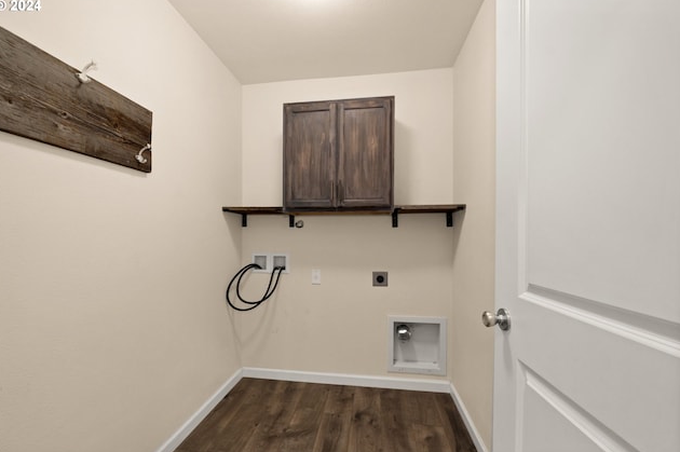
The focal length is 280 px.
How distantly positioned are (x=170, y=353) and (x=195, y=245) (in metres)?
0.63

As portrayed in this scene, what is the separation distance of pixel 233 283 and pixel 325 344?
2.95 feet

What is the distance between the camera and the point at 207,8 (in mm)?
1598

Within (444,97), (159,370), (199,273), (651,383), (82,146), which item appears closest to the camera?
(651,383)

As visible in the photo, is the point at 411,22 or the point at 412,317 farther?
the point at 412,317

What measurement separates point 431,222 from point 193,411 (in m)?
2.08

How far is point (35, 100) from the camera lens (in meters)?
0.92

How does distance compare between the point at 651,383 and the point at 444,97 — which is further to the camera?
the point at 444,97

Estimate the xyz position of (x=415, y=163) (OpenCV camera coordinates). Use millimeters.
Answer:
(596, -497, 2227)

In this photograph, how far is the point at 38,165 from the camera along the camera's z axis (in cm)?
95

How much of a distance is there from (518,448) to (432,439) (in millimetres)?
1158

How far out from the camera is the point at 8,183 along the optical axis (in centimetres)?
87

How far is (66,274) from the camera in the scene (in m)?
1.03

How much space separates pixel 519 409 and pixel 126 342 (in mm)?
1556

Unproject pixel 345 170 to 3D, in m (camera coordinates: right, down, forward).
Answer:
(0.04, -0.38, 1.93)

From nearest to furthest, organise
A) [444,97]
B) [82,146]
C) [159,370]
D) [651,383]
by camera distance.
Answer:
[651,383] < [82,146] < [159,370] < [444,97]

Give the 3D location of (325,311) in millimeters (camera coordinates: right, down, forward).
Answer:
(-120, 700, 2289)

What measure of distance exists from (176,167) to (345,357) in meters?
1.83

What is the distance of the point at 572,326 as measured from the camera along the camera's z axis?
22.3 inches

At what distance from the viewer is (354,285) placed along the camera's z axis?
2.27m

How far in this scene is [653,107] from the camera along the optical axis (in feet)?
1.39

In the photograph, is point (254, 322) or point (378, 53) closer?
point (378, 53)

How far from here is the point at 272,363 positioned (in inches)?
91.5
